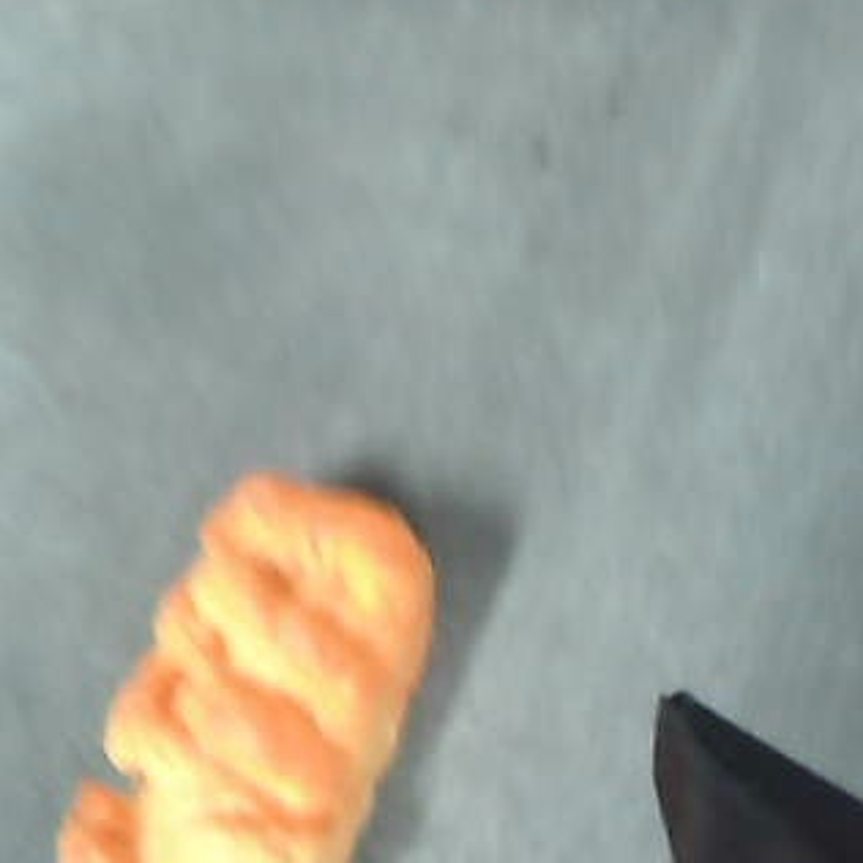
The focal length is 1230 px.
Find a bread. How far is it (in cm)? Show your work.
Position in the image: (252, 733)
Edges: (133, 679), (375, 780)
Size in the image = sqrt((375 - 133)**2 + (780 - 679)**2) = 262 px
True size ~ 5.8 cm
Depth = focal length * true size / size in the image = 1230 * 5.8 / 262 = 27.2 cm
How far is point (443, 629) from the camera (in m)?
0.286
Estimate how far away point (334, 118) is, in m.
0.341
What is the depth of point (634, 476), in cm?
28.0
